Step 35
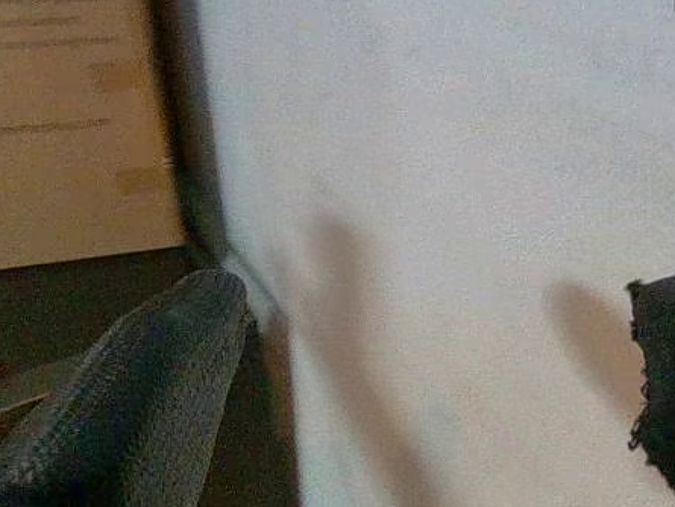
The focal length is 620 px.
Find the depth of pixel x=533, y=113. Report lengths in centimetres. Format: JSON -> {"estimate_cm": 19.2}
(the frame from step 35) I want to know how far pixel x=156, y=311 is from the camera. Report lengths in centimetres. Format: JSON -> {"estimate_cm": 8.0}
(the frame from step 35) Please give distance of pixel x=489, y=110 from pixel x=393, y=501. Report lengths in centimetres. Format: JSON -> {"estimate_cm": 30.2}
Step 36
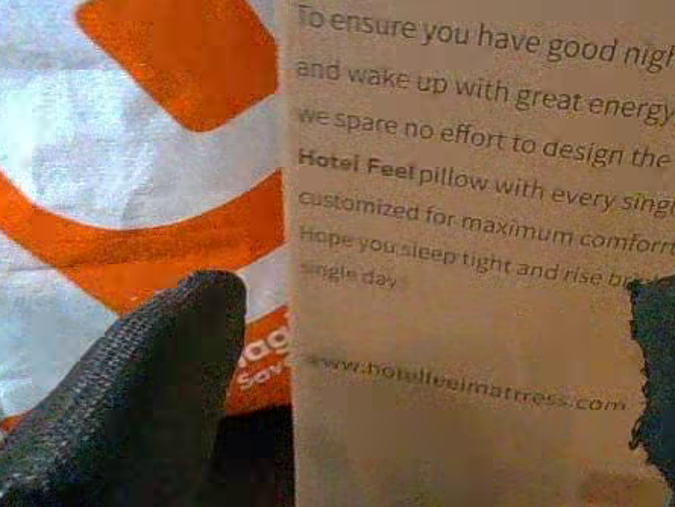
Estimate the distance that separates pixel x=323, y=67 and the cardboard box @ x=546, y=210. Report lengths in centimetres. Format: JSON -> {"estimate_cm": 7.9}
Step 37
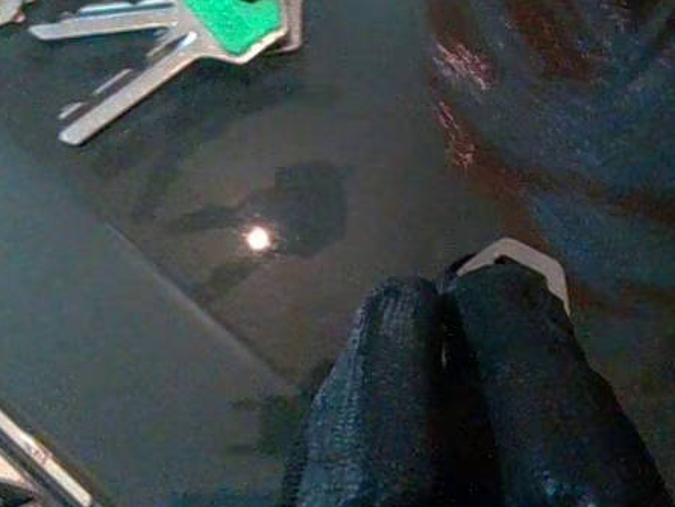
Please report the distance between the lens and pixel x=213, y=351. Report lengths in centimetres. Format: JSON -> {"estimate_cm": 12.3}
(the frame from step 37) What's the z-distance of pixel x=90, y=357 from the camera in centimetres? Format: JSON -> {"estimate_cm": 12.9}
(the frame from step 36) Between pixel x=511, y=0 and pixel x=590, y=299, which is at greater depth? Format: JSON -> {"estimate": "pixel x=590, y=299"}
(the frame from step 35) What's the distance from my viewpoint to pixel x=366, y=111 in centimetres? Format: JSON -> {"estimate_cm": 29.6}
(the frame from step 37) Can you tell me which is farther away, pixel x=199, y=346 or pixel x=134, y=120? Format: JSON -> {"estimate": "pixel x=134, y=120"}
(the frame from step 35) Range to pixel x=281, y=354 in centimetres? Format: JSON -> {"estimate_cm": 54.5}
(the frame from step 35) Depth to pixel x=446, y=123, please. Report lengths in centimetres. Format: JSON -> {"estimate_cm": 23.8}
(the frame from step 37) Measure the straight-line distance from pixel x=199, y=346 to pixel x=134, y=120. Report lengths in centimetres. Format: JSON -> {"estimate_cm": 5.6}
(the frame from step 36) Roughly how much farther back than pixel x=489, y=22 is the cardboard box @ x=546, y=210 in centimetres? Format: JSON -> {"estimate_cm": 2.6}
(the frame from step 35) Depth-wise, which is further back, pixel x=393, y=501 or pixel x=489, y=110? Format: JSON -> {"estimate": "pixel x=393, y=501"}
